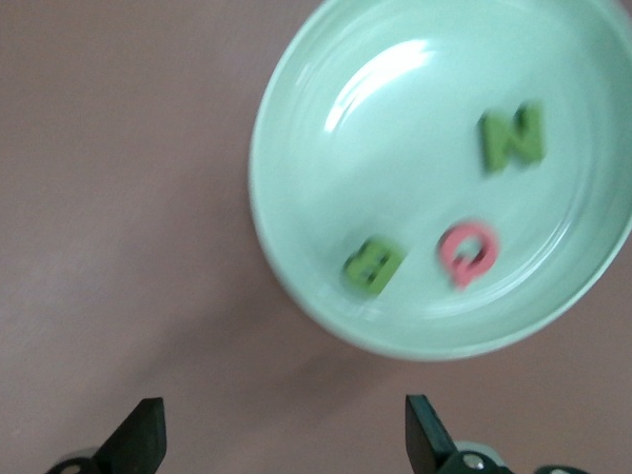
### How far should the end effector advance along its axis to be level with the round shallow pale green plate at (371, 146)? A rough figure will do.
7 centimeters

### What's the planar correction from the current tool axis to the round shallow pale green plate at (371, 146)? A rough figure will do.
right: 4 centimeters; up: 11 centimeters

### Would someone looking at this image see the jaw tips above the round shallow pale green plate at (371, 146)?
no

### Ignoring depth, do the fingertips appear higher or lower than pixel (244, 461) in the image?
higher

